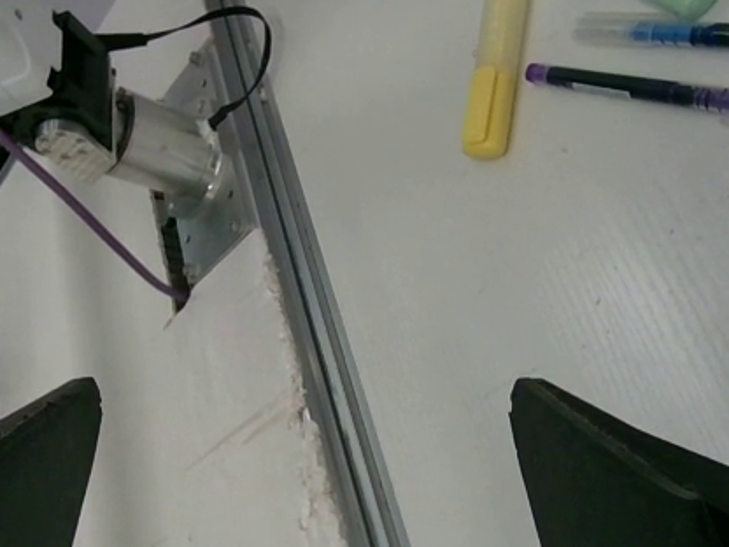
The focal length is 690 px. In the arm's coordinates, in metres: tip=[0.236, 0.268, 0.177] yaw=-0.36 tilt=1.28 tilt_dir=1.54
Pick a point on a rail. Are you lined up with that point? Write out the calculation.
Rail: at (304, 302)
Where the gripper would land if lowered straight down: (658, 437)
Offset right in the picture ≈ -0.208 m
Offset up in the picture ≈ 0.100 m
Picture right, in the arm's axes = (cos(yaw), sin(yaw)) = (cos(-0.36), sin(-0.36)) = (0.936, -0.352)
Picture up, in the arm's axes = (-sin(yaw), cos(yaw)) = (0.352, 0.936)
Move = offset right × picture right + offset up × picture up = -0.208 × (0.936, -0.352) + 0.100 × (0.352, 0.936) = (-0.159, 0.167) m
Target = tip + move = (0.236, 0.268) + (-0.159, 0.167) = (0.077, 0.435) m
Length of the move = √((-0.159)² + 0.167²) = 0.231 m
Lined up (within 0.02 m)? 0.231 ≥ 0.02, so no
